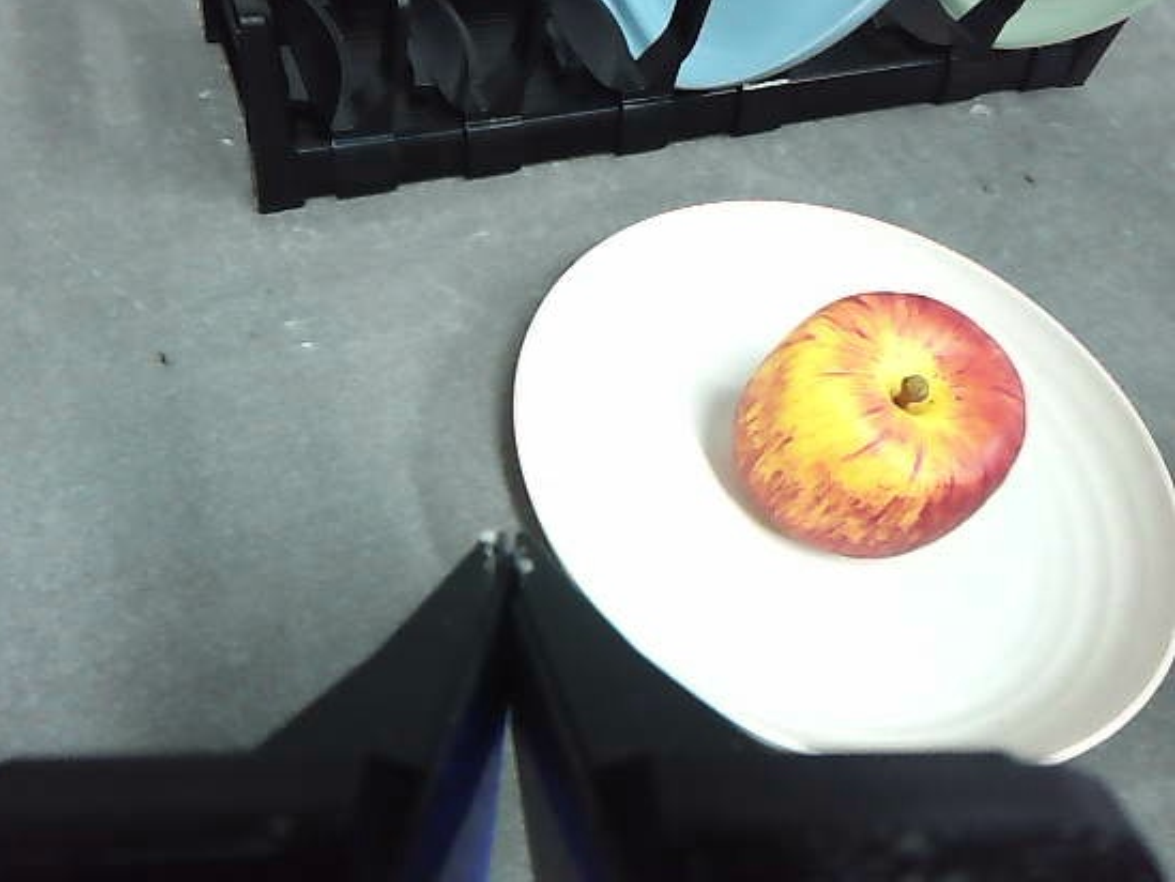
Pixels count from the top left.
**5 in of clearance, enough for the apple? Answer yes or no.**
Yes.

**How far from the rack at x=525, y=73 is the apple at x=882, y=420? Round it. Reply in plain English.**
The distance is about 8 in.

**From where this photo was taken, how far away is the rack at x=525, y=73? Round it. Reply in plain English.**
Somewhere near 14 in.

